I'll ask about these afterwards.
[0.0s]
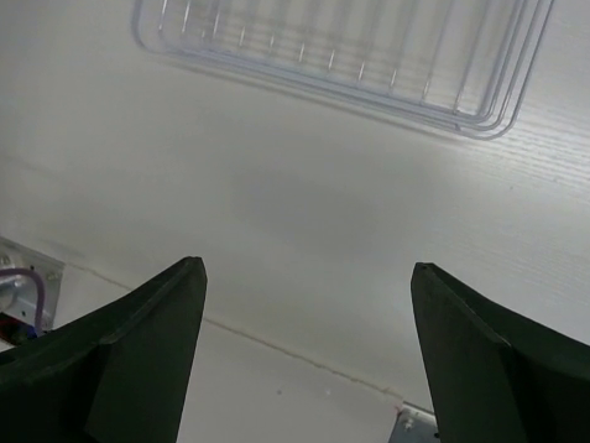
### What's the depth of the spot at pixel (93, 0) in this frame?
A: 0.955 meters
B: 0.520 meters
B: 0.520 meters

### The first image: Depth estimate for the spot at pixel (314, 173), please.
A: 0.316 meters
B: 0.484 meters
B: 0.484 meters

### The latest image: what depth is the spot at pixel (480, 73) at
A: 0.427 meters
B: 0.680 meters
A: 0.427 meters

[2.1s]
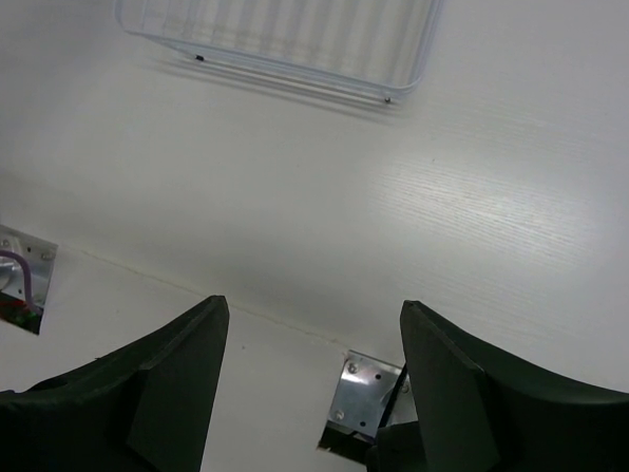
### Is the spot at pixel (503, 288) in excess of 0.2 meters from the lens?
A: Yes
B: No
A: Yes

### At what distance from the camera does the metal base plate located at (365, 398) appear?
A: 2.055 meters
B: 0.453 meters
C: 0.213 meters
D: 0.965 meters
B: 0.453 meters

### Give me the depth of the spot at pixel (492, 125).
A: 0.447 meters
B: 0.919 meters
A: 0.447 meters

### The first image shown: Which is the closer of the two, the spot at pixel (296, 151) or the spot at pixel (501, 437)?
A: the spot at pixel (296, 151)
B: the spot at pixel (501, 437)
B: the spot at pixel (501, 437)

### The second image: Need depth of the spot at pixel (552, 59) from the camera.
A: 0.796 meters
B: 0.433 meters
B: 0.433 meters

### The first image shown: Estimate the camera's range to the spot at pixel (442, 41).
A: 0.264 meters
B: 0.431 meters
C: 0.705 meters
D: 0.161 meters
B: 0.431 meters

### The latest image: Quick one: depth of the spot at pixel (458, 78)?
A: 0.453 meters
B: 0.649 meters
A: 0.453 meters

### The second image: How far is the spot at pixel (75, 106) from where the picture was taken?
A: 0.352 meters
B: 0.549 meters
B: 0.549 meters

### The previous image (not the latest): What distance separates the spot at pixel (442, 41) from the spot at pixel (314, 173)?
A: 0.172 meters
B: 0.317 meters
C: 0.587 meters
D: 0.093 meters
A: 0.172 meters

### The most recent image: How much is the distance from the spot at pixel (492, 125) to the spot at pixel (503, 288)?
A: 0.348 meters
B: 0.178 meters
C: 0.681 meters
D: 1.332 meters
B: 0.178 meters

